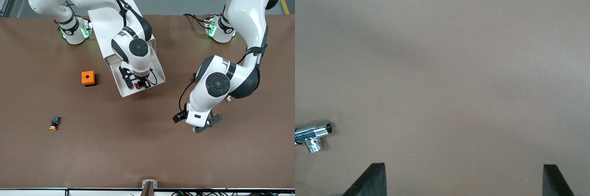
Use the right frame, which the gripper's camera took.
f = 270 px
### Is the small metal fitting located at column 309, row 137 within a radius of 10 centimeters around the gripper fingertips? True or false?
False

